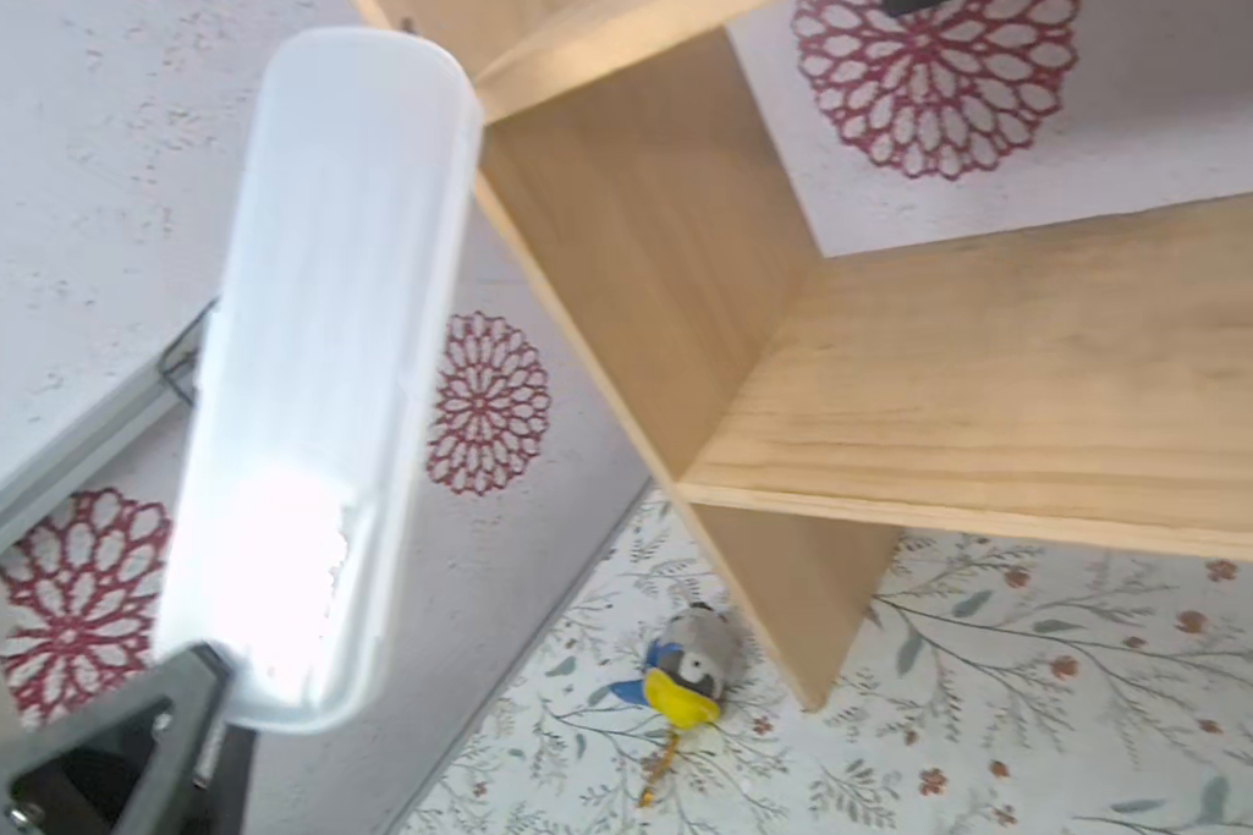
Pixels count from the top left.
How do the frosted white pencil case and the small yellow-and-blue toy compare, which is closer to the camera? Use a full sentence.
Comparing the frosted white pencil case and the small yellow-and-blue toy, the smaller distance from the camera belongs to the frosted white pencil case.

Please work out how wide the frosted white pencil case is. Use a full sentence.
The physical width of the frosted white pencil case comes out to 85 millimetres.

